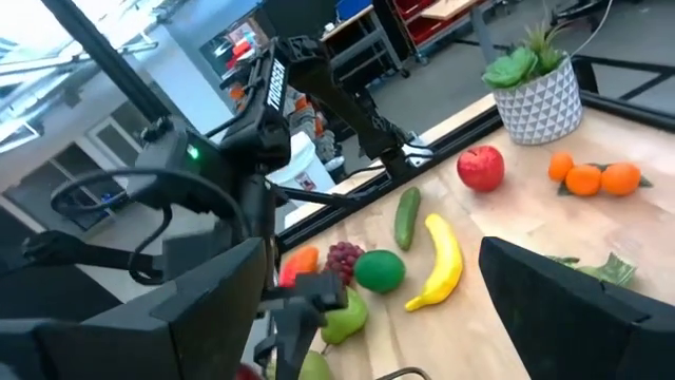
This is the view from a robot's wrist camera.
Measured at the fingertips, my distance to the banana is 41.6 cm.
